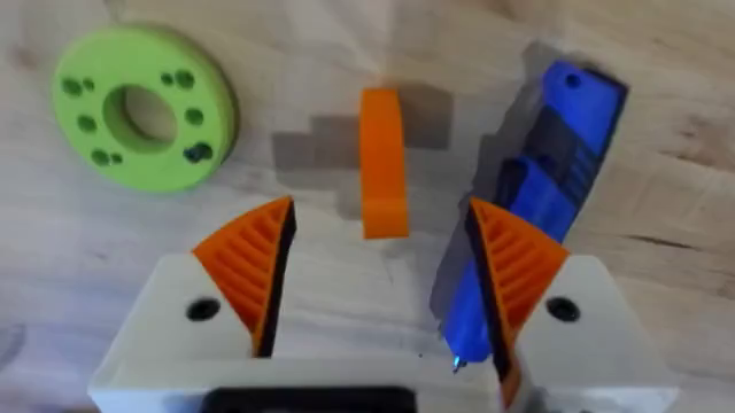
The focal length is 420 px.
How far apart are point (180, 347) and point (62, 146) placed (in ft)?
0.702

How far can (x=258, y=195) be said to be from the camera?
27.3 cm

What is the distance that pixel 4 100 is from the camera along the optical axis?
239mm

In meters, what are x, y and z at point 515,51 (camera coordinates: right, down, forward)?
(0.079, -0.083, 0.232)

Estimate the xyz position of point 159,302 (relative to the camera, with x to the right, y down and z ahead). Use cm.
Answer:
(-6.1, 2.9, 12.1)

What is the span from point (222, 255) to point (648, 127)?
25.4 centimetres

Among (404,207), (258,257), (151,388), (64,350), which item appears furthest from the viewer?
(64,350)

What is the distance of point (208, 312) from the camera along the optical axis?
4.71 inches

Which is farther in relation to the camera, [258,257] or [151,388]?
[258,257]

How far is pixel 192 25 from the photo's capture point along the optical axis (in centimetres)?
22.1

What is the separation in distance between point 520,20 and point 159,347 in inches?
8.74

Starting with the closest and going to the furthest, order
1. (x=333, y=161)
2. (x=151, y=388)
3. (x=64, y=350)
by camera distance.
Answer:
(x=151, y=388) → (x=333, y=161) → (x=64, y=350)

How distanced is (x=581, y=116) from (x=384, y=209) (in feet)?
0.384

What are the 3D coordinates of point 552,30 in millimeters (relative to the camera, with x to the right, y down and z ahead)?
(97, -92, 226)

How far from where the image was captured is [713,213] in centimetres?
28.8

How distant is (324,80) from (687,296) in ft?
1.042

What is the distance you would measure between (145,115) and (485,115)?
199 mm

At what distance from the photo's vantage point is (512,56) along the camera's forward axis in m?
0.233

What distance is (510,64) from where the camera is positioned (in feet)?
0.772

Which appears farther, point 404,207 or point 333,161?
point 333,161

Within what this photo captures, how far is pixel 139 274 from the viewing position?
302 millimetres

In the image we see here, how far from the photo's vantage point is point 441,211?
28.2 cm

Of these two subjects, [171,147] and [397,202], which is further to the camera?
[171,147]
